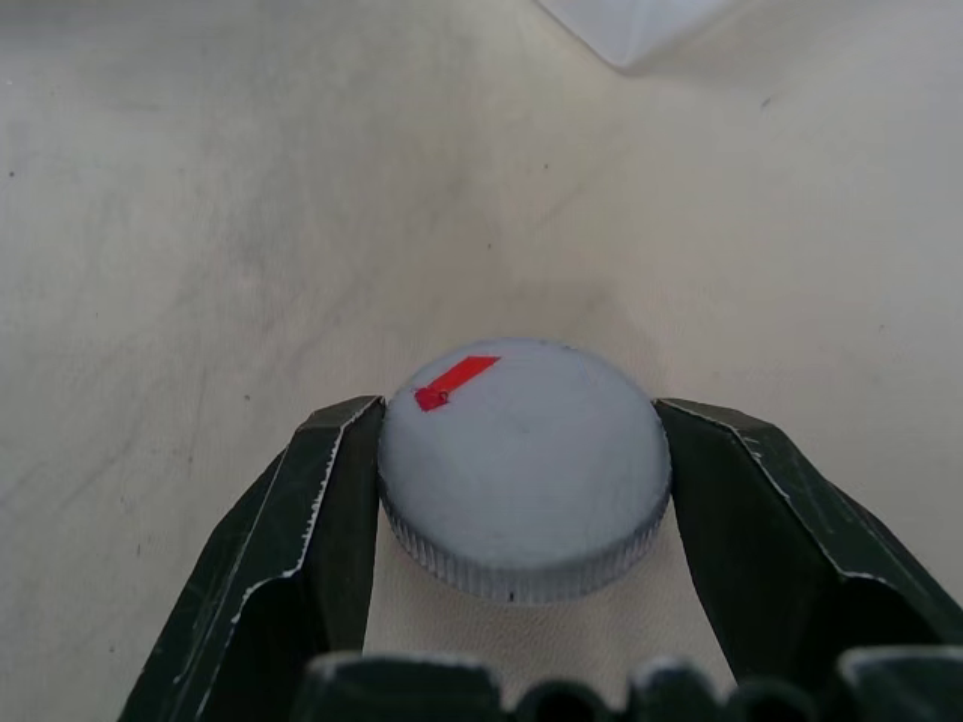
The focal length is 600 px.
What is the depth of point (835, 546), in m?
0.06
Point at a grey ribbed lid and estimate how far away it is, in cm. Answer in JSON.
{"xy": [522, 455], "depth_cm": 8.6}
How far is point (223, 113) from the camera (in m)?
0.15
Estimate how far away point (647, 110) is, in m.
0.15
